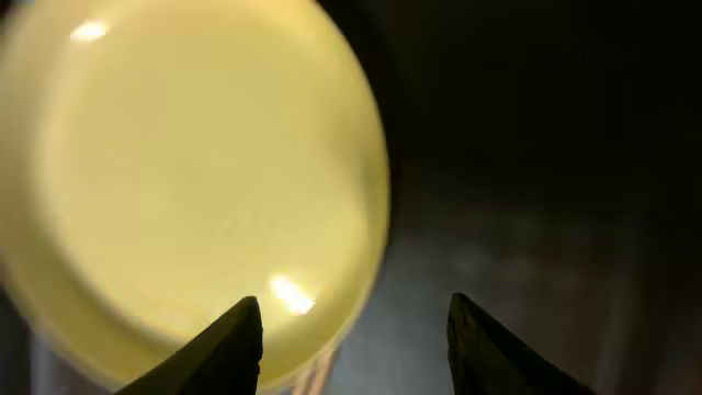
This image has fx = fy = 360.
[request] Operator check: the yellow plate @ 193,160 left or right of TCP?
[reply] Left.
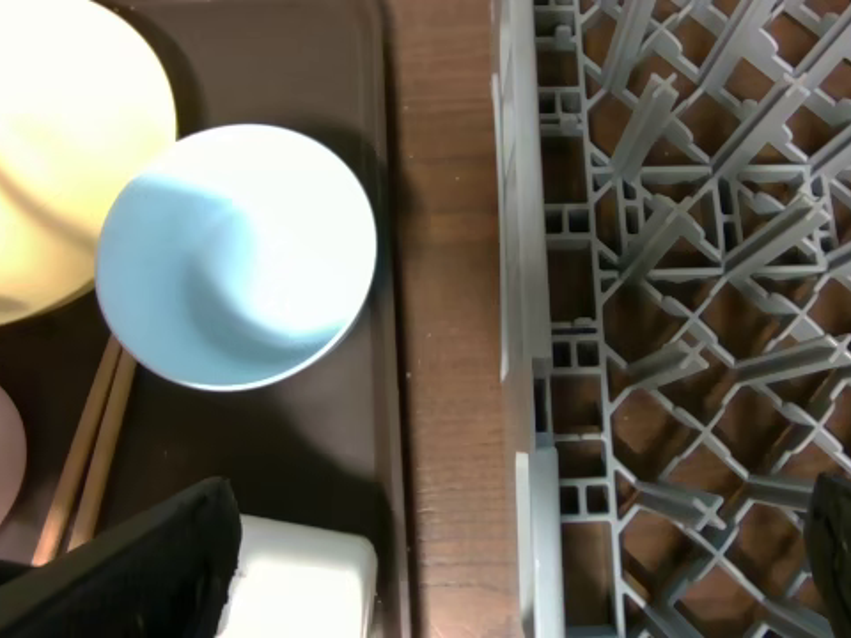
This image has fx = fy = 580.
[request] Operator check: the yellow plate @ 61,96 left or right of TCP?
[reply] Left.
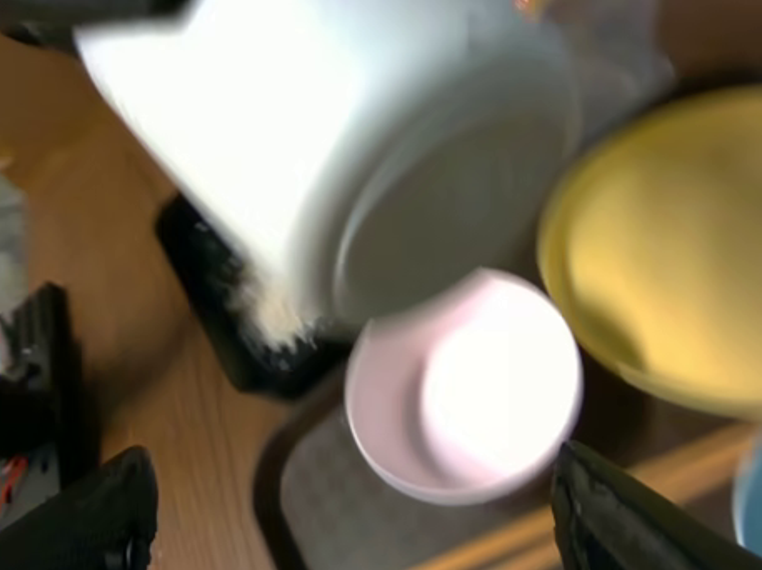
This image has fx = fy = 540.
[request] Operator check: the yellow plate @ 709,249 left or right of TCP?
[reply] Right.
